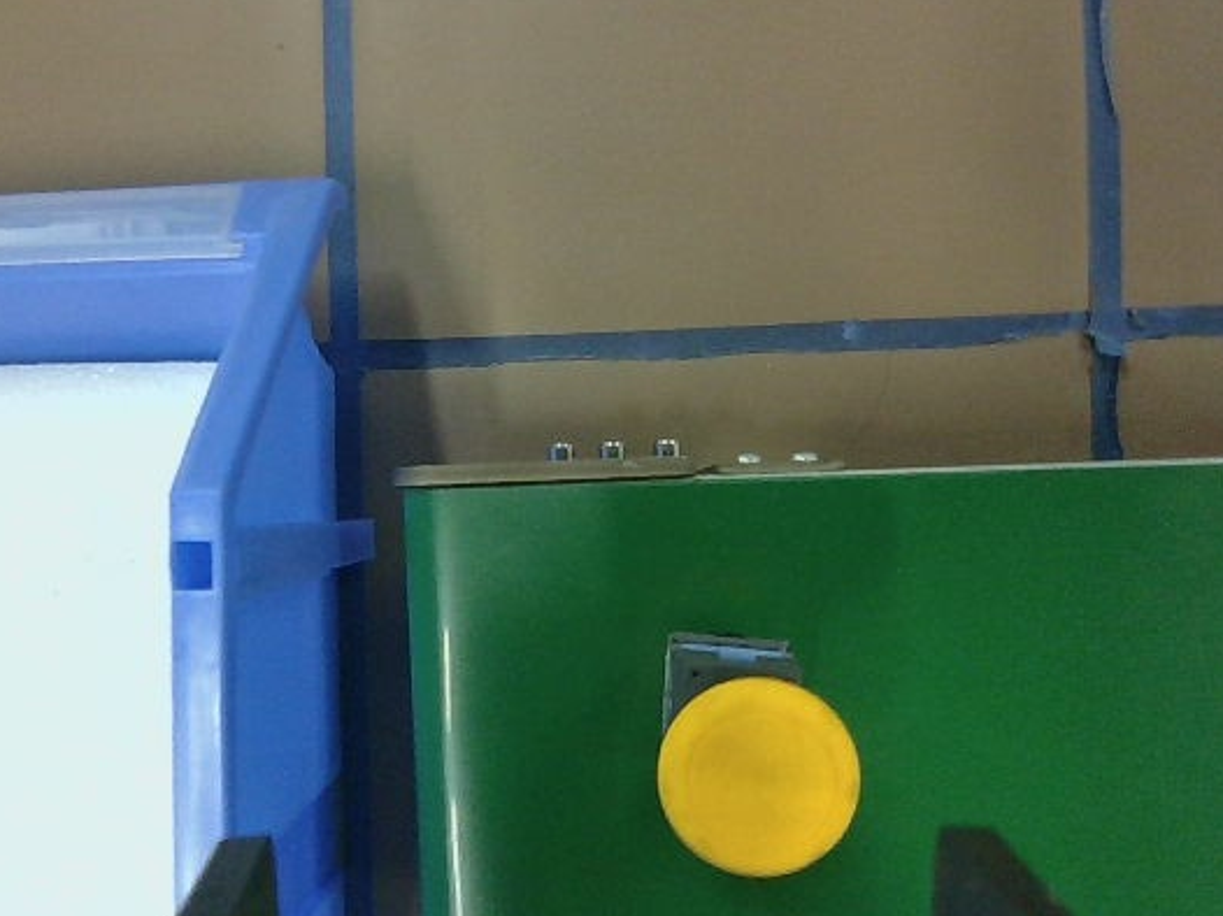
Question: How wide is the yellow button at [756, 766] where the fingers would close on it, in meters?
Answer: Approximately 0.05m.

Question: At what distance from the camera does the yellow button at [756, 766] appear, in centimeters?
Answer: Around 26cm.

